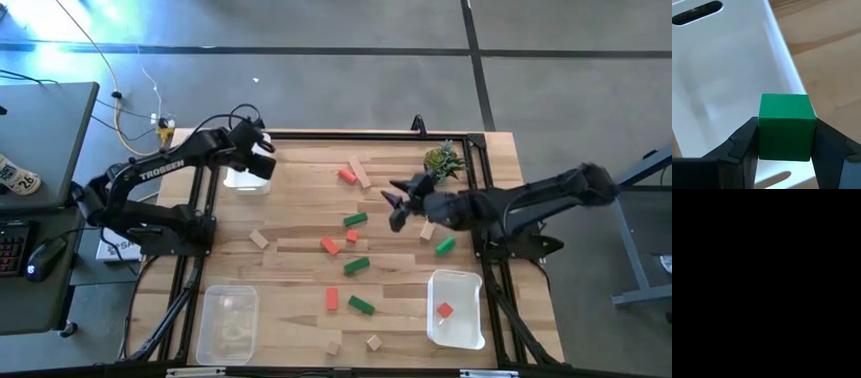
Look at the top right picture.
**How wide must the gripper open to fit around the green cube @ (786, 125)? (in inches) Return JSON.**
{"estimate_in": 1.2}

**The green cube @ (786, 125) is how far from the camera? (in inches) Return JSON.**
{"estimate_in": 3.5}

